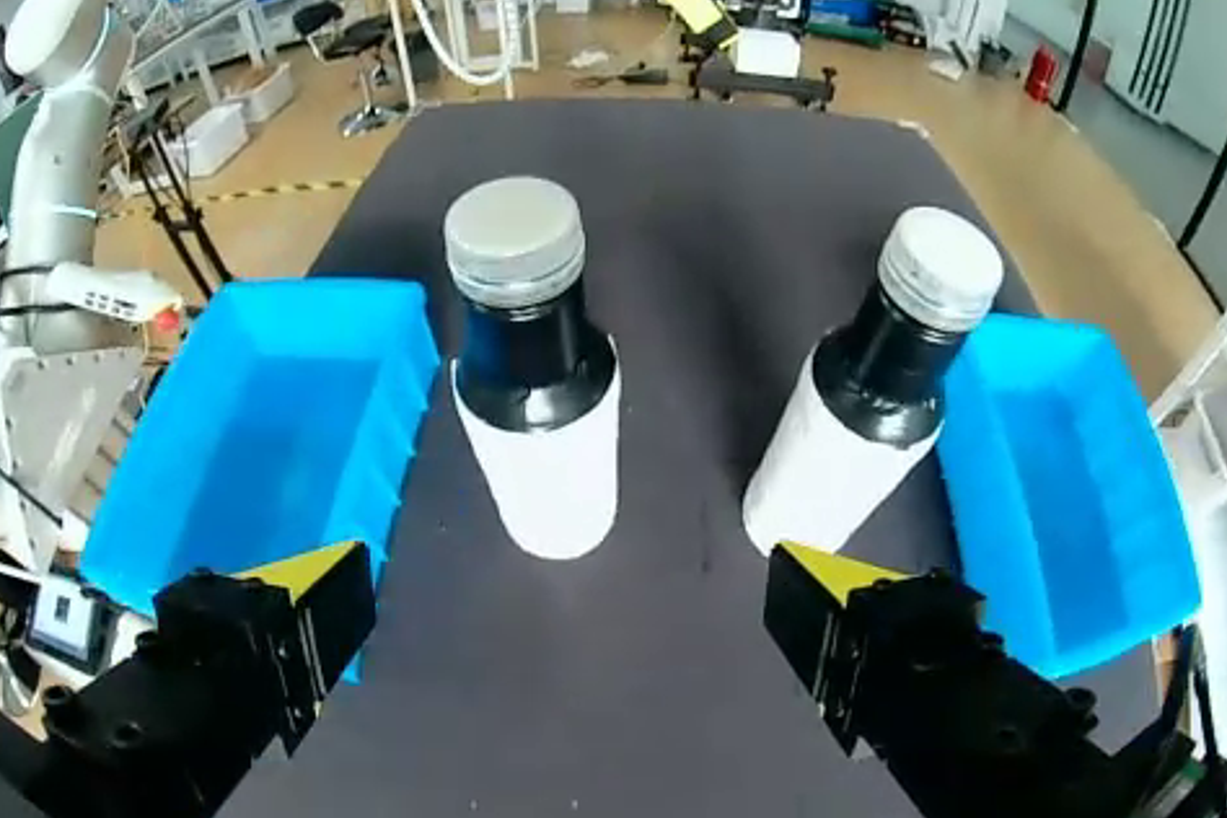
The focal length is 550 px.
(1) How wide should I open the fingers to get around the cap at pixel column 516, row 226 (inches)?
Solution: Probably around 1.5 in.
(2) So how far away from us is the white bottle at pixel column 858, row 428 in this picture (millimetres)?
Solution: 179 mm, roughly.
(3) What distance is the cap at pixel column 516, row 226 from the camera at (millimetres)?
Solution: Around 143 mm.
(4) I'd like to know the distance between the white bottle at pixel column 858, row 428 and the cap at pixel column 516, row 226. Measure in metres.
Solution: Best guess: 0.135 m.
